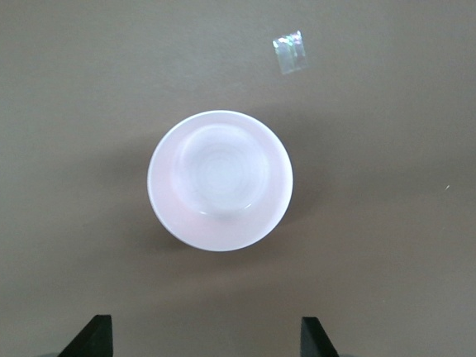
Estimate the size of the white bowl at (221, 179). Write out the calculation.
True span ≈ 12.8 cm
Opposite edges: (147, 180), (292, 180)
Span in pixels = 292 - 147 = 145 px
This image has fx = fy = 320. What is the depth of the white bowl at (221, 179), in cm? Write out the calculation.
Distance from the camera = focal length * true span / span in pixels = 320 * 12.8 / 145 = 28.2 cm
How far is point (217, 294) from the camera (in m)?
0.350
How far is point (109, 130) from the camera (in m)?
0.293
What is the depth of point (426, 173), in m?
0.321
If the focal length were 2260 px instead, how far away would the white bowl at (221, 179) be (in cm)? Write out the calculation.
Distance from the camera = focal length * true span / span in pixels = 2260 * 12.8 / 145 = 199.5 cm
